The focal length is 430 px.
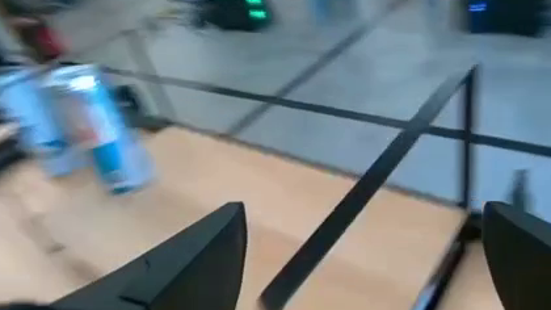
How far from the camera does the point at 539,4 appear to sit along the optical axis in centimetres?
227.9

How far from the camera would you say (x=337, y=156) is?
5.845 ft

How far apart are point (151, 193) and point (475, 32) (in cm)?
269.9

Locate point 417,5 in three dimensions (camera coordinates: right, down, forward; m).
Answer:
(1.039, -1.085, 2.998)

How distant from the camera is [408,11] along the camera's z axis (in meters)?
2.98

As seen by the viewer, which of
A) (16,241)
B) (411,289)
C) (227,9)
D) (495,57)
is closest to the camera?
(411,289)

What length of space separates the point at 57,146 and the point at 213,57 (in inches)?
102.08

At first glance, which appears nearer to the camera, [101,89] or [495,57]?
[101,89]

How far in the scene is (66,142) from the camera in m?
0.63

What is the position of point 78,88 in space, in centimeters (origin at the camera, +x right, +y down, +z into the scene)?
(-17.9, -6.1, 41.2)

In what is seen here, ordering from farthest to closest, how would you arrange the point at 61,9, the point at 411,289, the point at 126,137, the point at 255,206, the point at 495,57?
the point at 61,9 > the point at 495,57 > the point at 126,137 > the point at 255,206 > the point at 411,289

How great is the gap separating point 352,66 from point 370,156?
36.00 inches

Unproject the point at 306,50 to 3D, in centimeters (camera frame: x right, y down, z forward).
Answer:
(20.9, -68.6, 279.7)

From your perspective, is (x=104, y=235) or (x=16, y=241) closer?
(x=104, y=235)

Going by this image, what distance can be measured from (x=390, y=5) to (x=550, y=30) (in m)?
1.16

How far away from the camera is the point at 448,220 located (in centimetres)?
33.5

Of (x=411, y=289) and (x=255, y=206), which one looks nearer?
(x=411, y=289)

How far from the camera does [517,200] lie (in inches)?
13.63

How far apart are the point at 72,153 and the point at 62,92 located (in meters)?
0.26

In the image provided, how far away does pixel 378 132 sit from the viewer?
1.87 m

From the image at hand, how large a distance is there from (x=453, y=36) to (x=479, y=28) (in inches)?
9.11

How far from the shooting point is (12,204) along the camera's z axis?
60.4cm

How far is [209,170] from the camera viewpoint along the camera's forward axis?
476 millimetres
